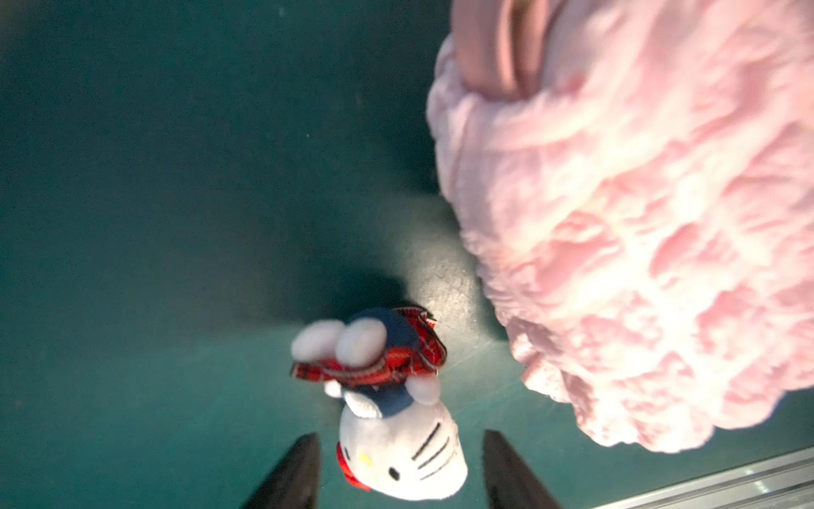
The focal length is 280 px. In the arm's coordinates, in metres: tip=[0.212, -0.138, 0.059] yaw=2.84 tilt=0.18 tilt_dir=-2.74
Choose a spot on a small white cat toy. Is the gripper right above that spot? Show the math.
Small white cat toy: pixel (383, 406)
Spot straight below the gripper: (398, 408)
Offset right in the picture ~ -0.005 m
Offset up in the picture ~ 0.000 m
Picture right, in the arm's axes = (cos(yaw), sin(yaw)) = (cos(2.84), sin(2.84)) = (-0.955, 0.297)
Picture up, in the arm's axes = (-sin(yaw), cos(yaw)) = (-0.297, -0.955)
Move = offset right * picture right + offset up * picture up = -0.005 * (-0.955, 0.297) + 0.000 * (-0.297, -0.955) = (0.005, -0.001) m
Target = tip + move = (0.212, -0.138) + (0.005, -0.001) = (0.217, -0.139) m
Distance to move = sqrt(0.005**2 + (-0.001)**2) = 0.005 m
Lined up (within 0.02 m)? 0.005 < 0.02, so yes
